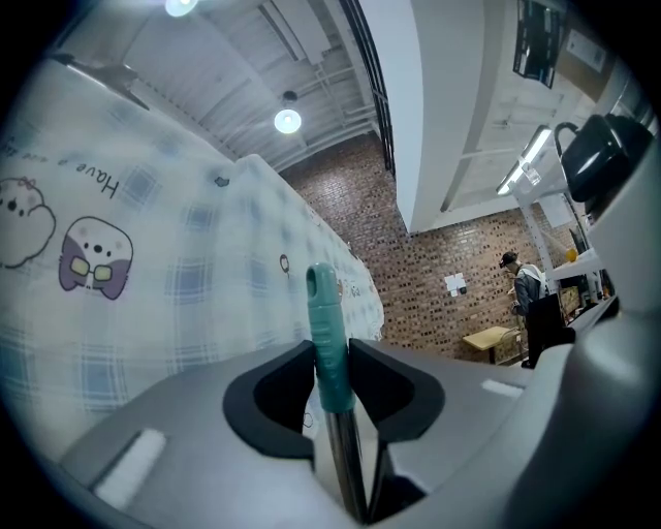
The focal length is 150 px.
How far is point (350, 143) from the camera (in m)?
2.850
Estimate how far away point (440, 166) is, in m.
0.992
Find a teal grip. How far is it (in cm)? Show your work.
Position in the image: (324, 309)
Edges: (312, 340), (345, 335)
Apparent size = sqrt((345 - 312)^2 + (340 - 335)^2) = 33 px
Physical size: about 2.3 cm
Distance = focal length * physical size / apparent size = 150 * 2.3 / 33 = 10.5 cm
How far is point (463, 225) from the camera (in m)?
1.953
